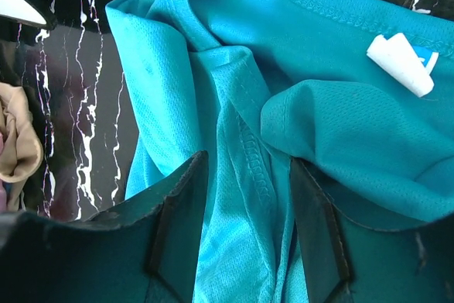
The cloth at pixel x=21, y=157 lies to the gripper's left.
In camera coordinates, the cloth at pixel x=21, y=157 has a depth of twenty-eight centimetres.
